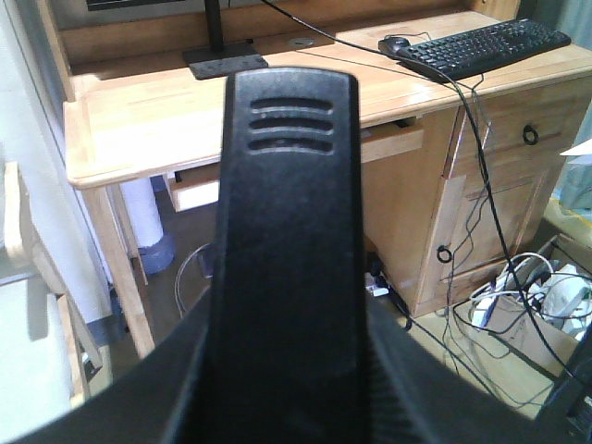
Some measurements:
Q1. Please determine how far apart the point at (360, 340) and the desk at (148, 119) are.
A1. Around 838 millimetres.

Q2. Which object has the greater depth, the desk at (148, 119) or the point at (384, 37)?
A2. The point at (384, 37).

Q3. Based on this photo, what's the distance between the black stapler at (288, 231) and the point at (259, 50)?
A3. Around 1128 millimetres.

